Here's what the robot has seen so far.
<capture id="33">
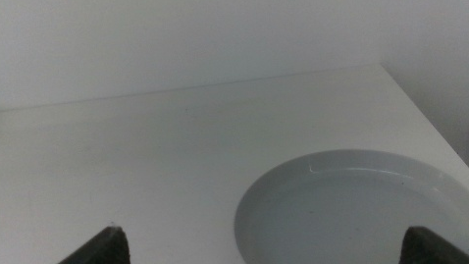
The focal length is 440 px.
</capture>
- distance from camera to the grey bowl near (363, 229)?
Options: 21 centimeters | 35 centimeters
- 35 centimeters
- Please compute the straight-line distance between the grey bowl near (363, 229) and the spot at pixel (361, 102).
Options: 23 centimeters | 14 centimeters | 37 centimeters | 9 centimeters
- 23 centimeters
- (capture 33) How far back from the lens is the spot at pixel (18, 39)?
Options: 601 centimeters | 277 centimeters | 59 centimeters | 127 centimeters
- 59 centimeters
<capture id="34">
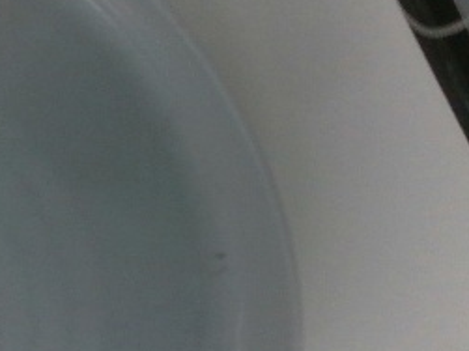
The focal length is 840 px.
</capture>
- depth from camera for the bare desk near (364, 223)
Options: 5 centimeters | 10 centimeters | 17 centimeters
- 17 centimeters
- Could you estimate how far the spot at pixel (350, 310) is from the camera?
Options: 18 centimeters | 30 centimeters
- 18 centimeters
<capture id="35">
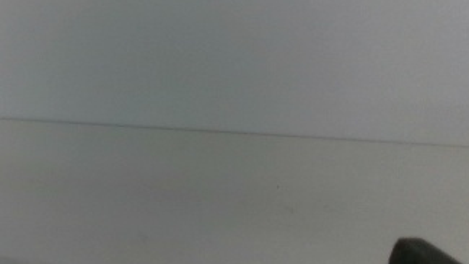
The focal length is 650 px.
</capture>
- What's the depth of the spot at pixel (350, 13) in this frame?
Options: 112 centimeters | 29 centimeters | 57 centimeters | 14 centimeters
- 57 centimeters
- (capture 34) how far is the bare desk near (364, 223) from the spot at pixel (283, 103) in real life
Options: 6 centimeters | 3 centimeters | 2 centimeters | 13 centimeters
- 3 centimeters
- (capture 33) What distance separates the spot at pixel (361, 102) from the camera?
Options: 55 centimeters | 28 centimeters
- 55 centimeters
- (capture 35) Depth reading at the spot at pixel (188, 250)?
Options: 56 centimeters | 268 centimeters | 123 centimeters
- 56 centimeters
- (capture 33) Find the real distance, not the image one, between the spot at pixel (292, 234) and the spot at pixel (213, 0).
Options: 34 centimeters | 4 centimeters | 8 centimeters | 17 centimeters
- 34 centimeters
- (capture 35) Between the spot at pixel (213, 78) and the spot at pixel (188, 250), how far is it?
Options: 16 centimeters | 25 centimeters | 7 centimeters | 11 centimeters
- 16 centimeters
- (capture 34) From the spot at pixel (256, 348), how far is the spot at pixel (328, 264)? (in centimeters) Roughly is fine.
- 2 centimeters
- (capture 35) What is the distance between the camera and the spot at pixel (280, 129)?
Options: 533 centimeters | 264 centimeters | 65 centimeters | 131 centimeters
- 65 centimeters
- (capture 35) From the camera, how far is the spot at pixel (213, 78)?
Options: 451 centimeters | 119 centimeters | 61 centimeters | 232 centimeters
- 61 centimeters
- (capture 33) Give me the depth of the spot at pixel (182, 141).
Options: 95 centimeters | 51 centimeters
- 51 centimeters
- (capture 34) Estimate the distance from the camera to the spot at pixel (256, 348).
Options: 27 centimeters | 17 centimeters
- 17 centimeters
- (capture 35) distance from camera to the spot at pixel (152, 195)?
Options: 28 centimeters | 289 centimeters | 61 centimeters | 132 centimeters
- 61 centimeters
